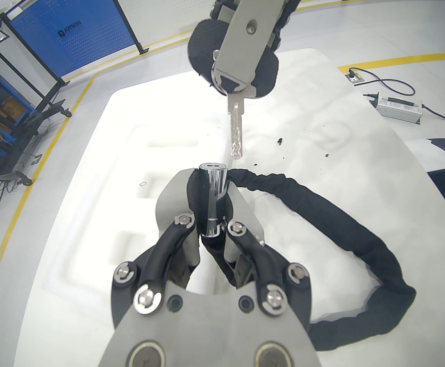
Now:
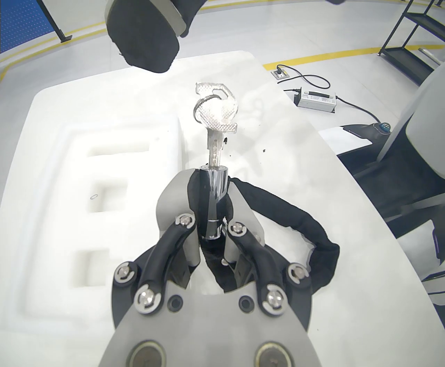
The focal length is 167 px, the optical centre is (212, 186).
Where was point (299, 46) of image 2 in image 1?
[377, 48]
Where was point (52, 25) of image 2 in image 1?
[133, 39]
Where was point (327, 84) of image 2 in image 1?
[411, 91]
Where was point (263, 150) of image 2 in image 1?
[326, 154]
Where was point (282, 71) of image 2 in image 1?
[355, 75]
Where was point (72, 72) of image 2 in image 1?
[147, 80]
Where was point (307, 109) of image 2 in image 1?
[386, 117]
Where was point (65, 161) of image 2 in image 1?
[125, 150]
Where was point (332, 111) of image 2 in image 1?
[417, 122]
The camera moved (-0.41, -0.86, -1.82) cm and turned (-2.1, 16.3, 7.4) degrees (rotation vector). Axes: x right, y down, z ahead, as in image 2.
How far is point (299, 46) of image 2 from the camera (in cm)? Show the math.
Match in image 1: (377, 48)
Lens distortion: too large to triangulate
Depth ≈ 157.5 cm
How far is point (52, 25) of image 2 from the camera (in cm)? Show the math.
Match in image 1: (133, 39)
Lens distortion: too large to triangulate
Depth ≈ 174.6 cm
